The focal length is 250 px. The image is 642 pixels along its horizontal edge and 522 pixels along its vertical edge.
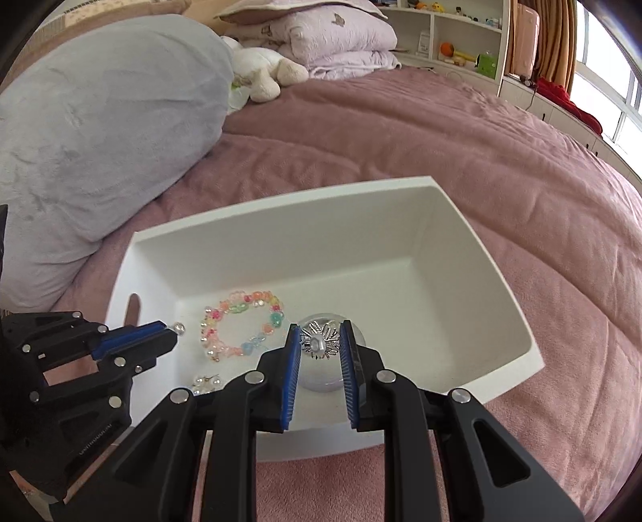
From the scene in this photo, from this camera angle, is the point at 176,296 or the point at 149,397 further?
the point at 176,296

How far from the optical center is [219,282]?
0.797ft

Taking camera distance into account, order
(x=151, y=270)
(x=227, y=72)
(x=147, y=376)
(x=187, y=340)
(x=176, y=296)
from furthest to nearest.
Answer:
(x=227, y=72) → (x=176, y=296) → (x=187, y=340) → (x=151, y=270) → (x=147, y=376)

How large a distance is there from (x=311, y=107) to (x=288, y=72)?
205 millimetres

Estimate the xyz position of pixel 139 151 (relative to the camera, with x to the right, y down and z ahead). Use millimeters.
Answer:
(-264, -168, 255)

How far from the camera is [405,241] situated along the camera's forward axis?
0.243 m

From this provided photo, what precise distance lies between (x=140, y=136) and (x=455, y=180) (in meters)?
0.455

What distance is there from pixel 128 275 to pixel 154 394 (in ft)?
0.360

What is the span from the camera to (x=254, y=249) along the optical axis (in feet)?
0.716

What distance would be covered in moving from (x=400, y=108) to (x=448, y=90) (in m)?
0.527

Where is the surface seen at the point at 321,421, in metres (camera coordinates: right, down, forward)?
(0.000, 0.128, 0.176)

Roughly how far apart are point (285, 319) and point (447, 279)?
6.16 inches

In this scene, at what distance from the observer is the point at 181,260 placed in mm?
209

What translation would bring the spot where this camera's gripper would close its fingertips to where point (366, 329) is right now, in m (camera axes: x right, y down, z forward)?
(0.041, 0.022, 0.095)

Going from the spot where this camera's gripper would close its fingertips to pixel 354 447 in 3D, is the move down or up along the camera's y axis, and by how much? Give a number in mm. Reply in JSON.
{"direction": "down", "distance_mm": 43}

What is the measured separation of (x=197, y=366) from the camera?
0.209m

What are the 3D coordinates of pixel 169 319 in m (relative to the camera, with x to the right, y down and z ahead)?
(-0.165, 0.057, 0.226)

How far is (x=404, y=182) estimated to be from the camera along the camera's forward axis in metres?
0.196

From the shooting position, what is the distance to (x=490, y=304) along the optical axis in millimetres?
143

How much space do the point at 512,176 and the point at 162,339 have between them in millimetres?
487

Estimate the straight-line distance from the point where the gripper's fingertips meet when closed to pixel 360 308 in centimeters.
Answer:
11.5

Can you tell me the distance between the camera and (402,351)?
20.8cm

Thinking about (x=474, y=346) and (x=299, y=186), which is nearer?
(x=474, y=346)

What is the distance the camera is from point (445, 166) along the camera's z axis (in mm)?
315

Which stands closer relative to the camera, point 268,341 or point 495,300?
point 495,300

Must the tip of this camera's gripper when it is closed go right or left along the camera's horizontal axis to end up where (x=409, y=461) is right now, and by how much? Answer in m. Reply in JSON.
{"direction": "right", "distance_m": 0.019}

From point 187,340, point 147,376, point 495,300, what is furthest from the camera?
point 187,340
